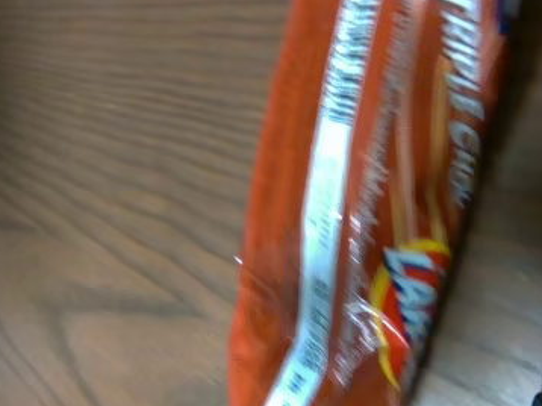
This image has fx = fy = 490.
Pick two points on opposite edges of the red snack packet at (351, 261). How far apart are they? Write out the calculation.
Actual size: about 4.7 cm
Endpoints: (245, 237), (444, 282)
Size in pixels = sqrt((444 - 245)^2 + (282 - 237)^2) = 204 px
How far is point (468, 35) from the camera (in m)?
0.086
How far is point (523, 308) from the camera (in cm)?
9.7
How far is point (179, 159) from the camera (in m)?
0.156
